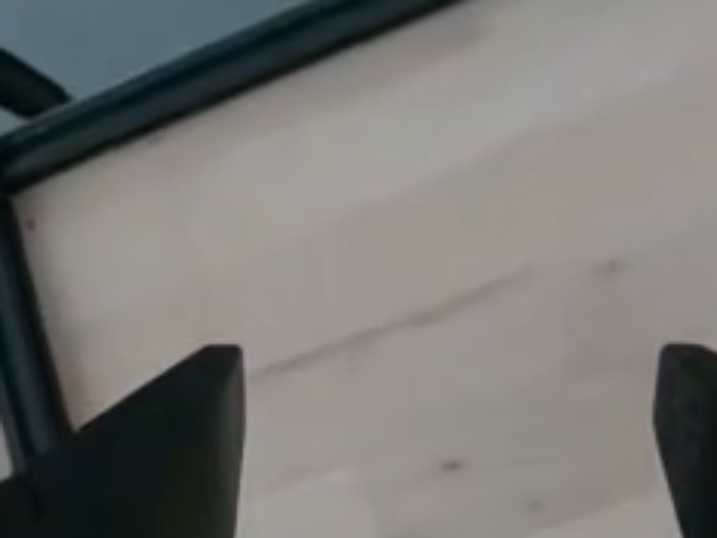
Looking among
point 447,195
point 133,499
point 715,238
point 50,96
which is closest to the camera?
point 133,499

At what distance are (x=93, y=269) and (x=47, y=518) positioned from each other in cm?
37.8

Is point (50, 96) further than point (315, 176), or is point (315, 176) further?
point (50, 96)

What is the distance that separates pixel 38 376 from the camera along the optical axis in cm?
41.7

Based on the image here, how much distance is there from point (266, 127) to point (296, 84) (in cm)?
2.2

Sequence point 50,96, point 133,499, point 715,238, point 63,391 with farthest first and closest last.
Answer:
point 50,96 > point 63,391 > point 715,238 > point 133,499

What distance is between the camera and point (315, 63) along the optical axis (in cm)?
42.0

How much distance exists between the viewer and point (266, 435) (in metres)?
0.406

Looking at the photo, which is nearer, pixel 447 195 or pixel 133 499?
pixel 133 499

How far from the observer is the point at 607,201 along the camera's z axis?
1.262ft

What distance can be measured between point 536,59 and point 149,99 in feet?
0.531

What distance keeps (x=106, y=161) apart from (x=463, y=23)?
0.547 ft

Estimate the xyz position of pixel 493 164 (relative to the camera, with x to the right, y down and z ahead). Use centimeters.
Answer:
(5.4, -4.2, 39.7)

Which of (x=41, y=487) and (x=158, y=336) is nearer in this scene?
(x=41, y=487)

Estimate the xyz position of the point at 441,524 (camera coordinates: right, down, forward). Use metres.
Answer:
(0.032, 0.097, 0.385)

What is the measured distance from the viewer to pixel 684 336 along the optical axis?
14.66 inches

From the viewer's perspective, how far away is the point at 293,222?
16.31 inches

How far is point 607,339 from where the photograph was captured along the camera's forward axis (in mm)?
378

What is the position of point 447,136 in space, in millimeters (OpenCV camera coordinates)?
(36, -54, 403)

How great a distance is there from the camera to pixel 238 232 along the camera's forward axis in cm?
42.0

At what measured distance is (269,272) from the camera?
41.4cm

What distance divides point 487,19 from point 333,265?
119mm

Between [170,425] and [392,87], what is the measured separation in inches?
13.37
